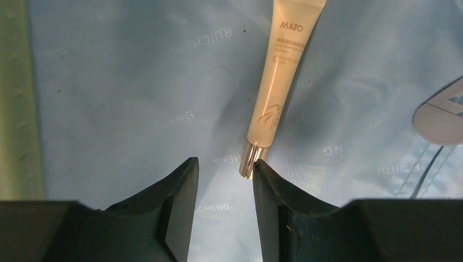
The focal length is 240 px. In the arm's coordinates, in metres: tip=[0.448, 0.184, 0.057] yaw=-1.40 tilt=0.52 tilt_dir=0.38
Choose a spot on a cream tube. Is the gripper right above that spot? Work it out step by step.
Cream tube: at (296, 13)
Where the gripper would land: (230, 140)
Offset right in the picture ~ 0.039 m
Offset up in the picture ~ 0.086 m
Picture right, in the arm's axes = (cos(yaw), sin(yaw)) = (cos(-1.40), sin(-1.40)) = (0.170, -0.985)
Picture up, in the arm's axes = (-sin(yaw), cos(yaw)) = (0.985, 0.170)
Move = offset right * picture right + offset up * picture up = 0.039 * (0.170, -0.985) + 0.086 * (0.985, 0.170) = (0.091, -0.024) m
New position = tip + move = (0.448, 0.184) + (0.091, -0.024) = (0.539, 0.160) m
Length of the move = sqrt(0.091**2 + (-0.024)**2) = 0.094 m
Lined up (within 0.02 m)? 0.094 >= 0.02, so no
